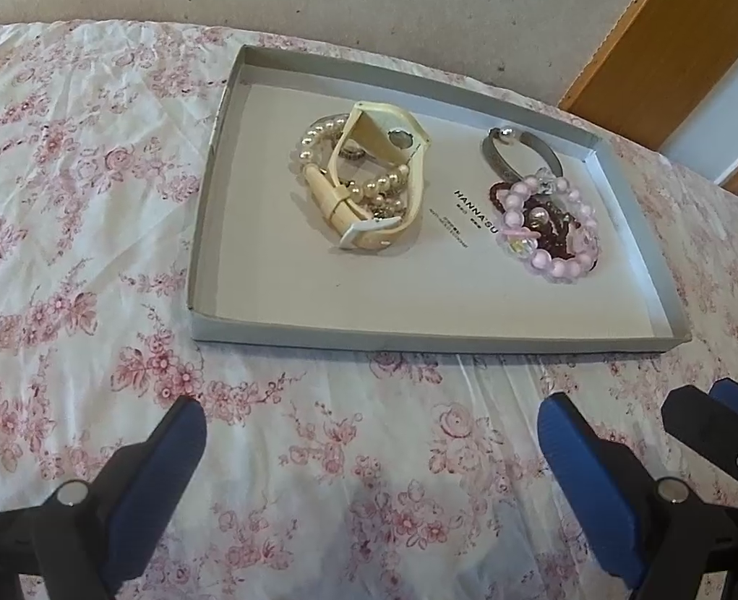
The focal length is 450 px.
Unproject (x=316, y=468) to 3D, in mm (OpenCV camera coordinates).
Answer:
(-21, 67, 167)

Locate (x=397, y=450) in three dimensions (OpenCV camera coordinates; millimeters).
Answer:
(12, 63, 180)

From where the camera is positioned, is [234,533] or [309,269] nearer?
[234,533]

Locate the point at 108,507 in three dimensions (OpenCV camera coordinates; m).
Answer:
(-0.048, 0.039, 0.066)

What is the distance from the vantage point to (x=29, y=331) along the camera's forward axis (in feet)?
0.494

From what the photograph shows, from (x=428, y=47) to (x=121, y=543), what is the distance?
1.330 ft

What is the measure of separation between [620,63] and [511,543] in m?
0.422

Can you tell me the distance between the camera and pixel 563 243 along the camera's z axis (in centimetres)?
27.3

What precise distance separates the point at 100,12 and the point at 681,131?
64.7 cm

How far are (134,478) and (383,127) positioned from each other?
208mm

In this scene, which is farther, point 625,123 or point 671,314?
point 625,123

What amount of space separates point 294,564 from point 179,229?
15.6 centimetres

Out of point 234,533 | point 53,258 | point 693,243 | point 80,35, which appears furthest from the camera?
point 693,243

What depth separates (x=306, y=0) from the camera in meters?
0.298

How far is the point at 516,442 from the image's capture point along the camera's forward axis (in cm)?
19.9

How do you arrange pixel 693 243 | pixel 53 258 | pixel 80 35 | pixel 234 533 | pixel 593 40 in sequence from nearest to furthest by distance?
1. pixel 234 533
2. pixel 53 258
3. pixel 80 35
4. pixel 593 40
5. pixel 693 243

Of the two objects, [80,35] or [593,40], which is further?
[593,40]

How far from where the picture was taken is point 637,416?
22.9cm

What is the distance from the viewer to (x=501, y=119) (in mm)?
308

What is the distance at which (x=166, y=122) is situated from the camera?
22.6 centimetres

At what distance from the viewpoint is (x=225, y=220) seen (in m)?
0.208

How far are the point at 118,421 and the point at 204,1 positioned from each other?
1.054ft

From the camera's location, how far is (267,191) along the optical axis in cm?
22.3
